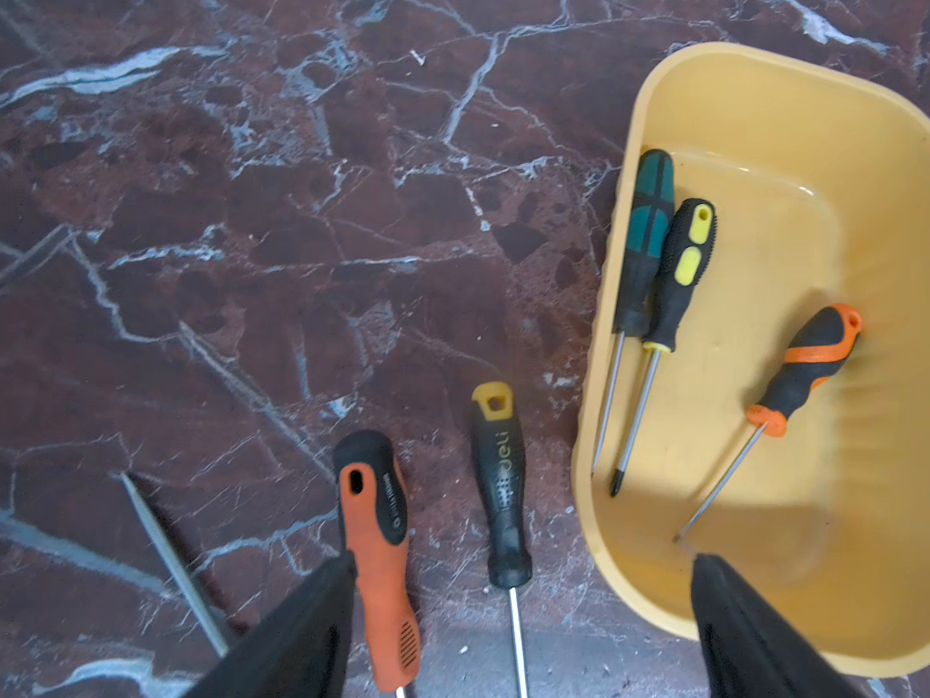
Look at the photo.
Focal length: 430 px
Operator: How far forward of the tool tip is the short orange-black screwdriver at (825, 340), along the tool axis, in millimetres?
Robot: Roughly 136 mm ahead of the tips.
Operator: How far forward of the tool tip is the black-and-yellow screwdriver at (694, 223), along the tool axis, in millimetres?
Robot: Roughly 167 mm ahead of the tips.
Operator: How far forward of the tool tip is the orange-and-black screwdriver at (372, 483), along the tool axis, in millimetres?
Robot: Roughly 76 mm ahead of the tips.
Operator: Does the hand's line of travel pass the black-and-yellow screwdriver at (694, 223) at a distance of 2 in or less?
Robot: no
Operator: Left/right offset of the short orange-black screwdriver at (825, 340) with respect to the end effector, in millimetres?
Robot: It's 159 mm right.
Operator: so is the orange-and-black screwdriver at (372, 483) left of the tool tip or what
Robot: yes
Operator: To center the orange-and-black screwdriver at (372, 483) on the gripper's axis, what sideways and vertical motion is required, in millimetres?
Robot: Shift 64 mm left and 49 mm down.
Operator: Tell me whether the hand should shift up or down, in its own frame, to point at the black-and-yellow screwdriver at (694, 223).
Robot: Move the gripper up.
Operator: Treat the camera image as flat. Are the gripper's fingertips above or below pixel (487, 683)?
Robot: In the camera image, the gripper's fingertips are above pixel (487, 683).
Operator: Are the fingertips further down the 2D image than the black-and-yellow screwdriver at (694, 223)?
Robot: Yes.
